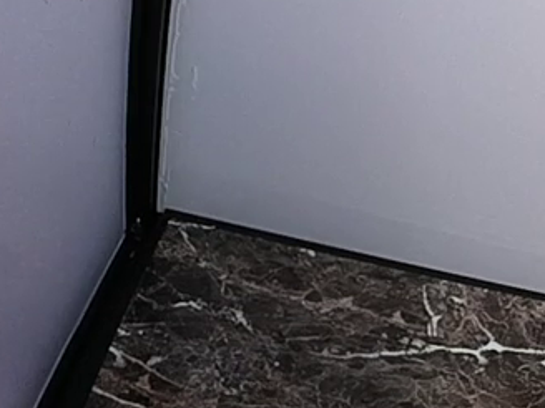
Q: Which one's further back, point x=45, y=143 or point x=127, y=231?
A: point x=127, y=231
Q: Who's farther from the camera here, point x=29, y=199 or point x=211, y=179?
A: point x=211, y=179
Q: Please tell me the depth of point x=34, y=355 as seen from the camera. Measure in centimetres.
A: 41.3 cm
